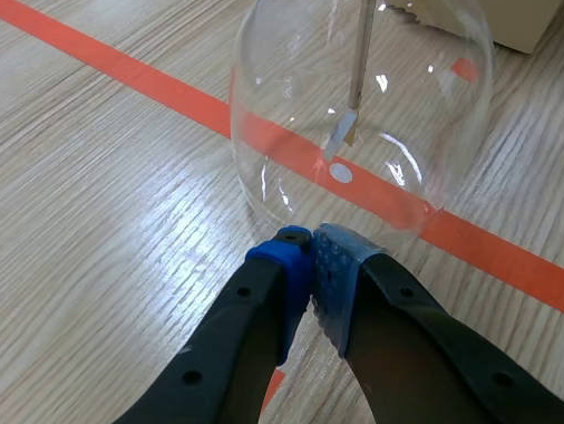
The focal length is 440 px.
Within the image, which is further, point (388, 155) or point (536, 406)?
point (388, 155)

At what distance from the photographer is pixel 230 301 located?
0.10 meters

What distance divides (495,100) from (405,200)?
0.299 ft

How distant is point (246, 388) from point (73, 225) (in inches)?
5.31

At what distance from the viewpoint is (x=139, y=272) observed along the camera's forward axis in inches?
7.02

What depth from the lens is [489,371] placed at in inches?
3.06

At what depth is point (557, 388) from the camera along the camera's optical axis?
0.494ft

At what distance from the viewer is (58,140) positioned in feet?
0.73

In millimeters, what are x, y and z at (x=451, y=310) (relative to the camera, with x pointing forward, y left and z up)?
(168, -66, -38)

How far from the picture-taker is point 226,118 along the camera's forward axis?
0.759 feet

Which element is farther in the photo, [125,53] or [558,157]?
[125,53]

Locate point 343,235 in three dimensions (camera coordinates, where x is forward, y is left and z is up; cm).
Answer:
(13.5, -1.9, -0.7)

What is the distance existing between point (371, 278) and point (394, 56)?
191mm

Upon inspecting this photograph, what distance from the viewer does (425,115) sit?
23.2 cm

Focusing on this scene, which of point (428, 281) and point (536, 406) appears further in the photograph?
point (428, 281)

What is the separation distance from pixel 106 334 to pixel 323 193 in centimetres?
10.8

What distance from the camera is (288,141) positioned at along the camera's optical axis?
218 mm

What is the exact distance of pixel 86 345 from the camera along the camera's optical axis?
161 mm

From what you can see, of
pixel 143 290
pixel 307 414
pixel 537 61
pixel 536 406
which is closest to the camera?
pixel 536 406

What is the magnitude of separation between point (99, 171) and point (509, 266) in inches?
7.42

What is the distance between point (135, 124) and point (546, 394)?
0.21 metres

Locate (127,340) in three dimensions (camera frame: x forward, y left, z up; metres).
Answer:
(0.162, 0.058, -0.048)

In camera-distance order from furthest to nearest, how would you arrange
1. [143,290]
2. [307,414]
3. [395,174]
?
[395,174], [143,290], [307,414]
